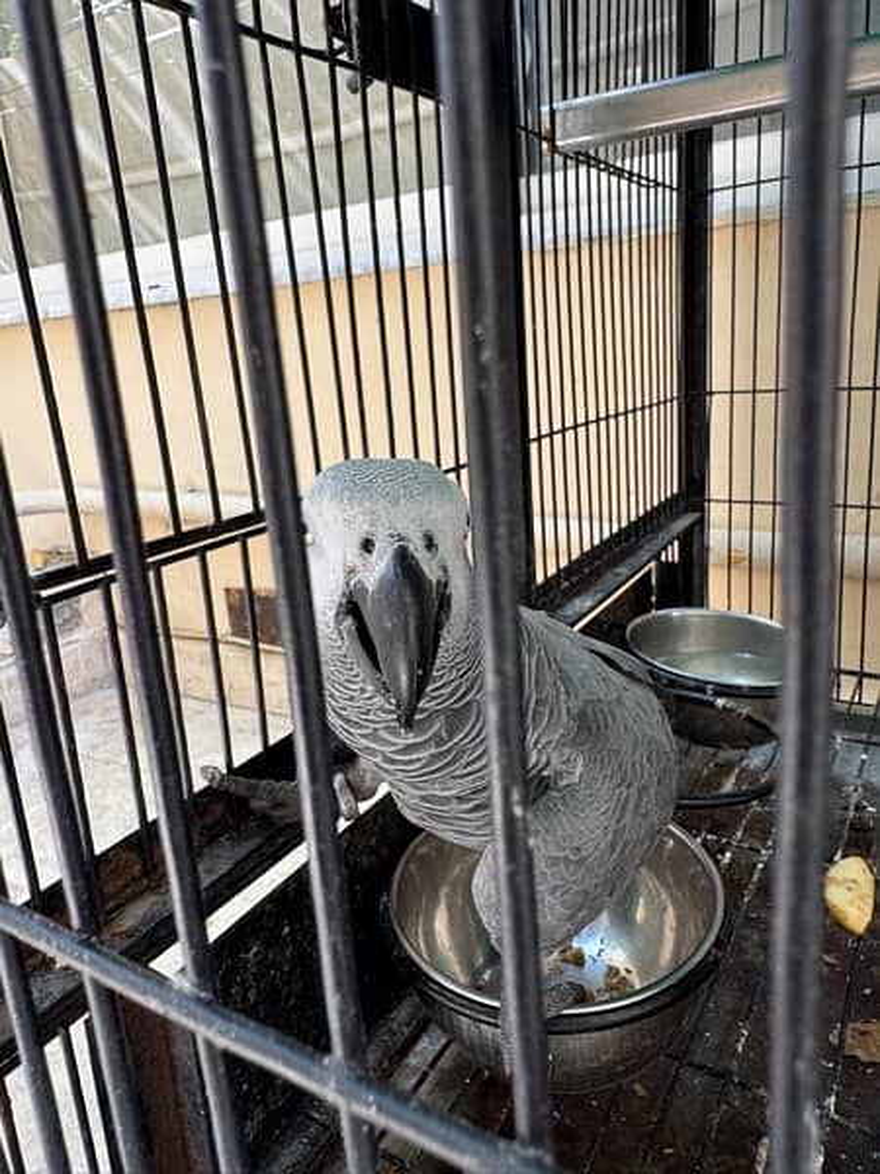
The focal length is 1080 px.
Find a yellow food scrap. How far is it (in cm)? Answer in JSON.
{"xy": [851, 893], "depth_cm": 44.4}
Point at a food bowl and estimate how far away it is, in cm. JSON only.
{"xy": [611, 965], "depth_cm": 43.5}
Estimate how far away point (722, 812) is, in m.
0.538
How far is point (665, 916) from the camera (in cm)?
43.1
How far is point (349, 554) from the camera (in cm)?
28.5
